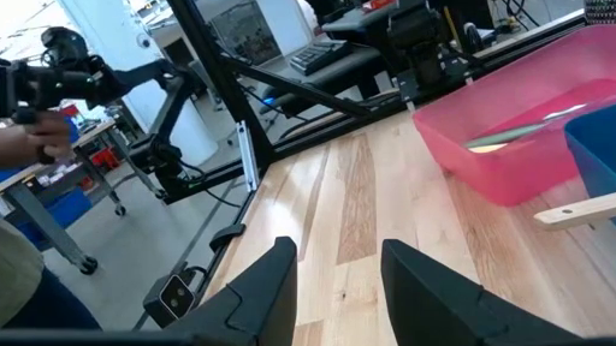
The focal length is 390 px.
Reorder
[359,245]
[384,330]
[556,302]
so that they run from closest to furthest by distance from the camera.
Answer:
[556,302] → [384,330] → [359,245]

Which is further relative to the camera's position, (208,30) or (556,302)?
(208,30)

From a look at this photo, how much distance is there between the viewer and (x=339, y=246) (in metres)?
0.447

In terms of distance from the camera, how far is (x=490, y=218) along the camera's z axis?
0.372 meters

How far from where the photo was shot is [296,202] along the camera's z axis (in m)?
0.609

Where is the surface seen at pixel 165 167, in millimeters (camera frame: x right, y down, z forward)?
(-335, -12, 916)

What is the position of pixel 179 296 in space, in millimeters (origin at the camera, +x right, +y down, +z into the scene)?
(-150, 144, 450)

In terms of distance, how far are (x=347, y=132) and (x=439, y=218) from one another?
0.406 meters

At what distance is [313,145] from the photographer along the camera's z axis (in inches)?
31.94

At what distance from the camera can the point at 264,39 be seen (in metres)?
5.336

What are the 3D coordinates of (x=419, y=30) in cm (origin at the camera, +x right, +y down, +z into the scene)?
(18.9, -24.1, 66.9)

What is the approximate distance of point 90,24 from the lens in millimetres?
4097

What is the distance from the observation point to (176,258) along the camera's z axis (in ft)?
9.102

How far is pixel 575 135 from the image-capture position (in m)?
0.328

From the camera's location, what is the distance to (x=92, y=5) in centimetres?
410.7

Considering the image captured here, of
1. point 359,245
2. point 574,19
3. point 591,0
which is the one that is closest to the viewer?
point 359,245

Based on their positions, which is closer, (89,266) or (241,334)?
(241,334)

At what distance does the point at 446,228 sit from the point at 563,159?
12.0cm

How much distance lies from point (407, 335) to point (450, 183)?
1.319 ft

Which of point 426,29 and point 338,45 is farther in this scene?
point 338,45

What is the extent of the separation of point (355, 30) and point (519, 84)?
26.00 inches

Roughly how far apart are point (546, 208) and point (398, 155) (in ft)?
0.860

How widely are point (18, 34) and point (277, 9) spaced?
2.973 meters
